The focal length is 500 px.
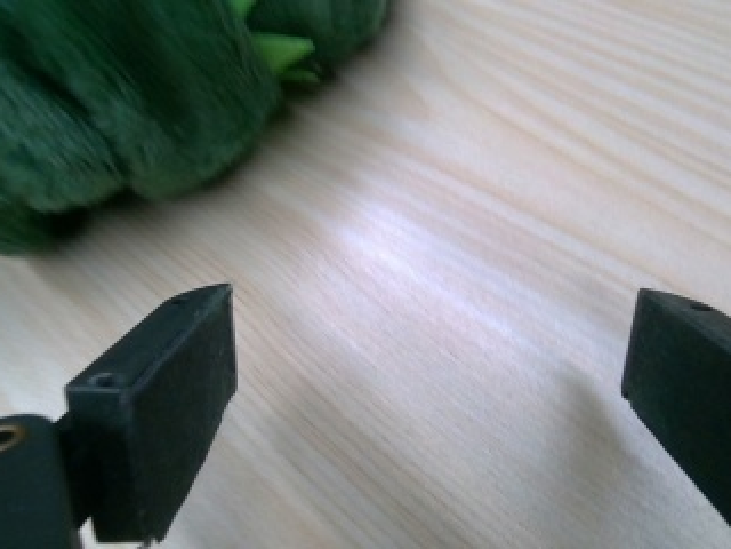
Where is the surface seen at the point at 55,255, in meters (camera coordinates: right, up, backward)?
(-0.085, 0.005, -0.139)

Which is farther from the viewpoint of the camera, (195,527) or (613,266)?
(613,266)

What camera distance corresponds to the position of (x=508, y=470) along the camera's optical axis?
0.104m

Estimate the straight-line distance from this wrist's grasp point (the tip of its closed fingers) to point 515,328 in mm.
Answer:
25

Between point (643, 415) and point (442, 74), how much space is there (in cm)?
11.7

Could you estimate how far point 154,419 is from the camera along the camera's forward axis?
62 mm

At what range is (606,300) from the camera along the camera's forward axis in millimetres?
120

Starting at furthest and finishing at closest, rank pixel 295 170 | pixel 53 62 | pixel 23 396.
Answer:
pixel 295 170 → pixel 23 396 → pixel 53 62

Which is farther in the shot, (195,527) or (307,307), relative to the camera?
(307,307)

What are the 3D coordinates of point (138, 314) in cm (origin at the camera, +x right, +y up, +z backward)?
(-5.8, -1.0, -12.8)

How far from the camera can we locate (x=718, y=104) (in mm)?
146

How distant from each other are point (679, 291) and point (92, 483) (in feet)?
0.415

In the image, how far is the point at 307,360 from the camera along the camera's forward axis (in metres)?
0.119

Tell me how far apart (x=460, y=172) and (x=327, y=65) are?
0.058 m

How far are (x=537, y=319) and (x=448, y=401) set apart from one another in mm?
30

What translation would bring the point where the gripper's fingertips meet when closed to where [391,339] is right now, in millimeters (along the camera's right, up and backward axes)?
(-6, -9, -7)

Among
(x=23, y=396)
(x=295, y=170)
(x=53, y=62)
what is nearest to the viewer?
(x=53, y=62)

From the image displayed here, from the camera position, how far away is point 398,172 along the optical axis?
0.469 ft

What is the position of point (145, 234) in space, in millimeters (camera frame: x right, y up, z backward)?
(-61, 11, -139)

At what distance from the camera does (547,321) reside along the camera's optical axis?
0.118 metres

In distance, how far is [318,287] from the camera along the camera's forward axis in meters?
0.128

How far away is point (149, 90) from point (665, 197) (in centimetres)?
13.3

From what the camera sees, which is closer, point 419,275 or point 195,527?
point 195,527

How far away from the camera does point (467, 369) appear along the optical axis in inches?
4.51

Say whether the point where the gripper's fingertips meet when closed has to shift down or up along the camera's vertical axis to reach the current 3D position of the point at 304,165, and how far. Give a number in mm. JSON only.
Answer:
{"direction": "up", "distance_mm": 38}

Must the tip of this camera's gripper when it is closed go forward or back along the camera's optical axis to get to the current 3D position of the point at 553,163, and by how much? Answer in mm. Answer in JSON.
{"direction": "forward", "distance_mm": 28}
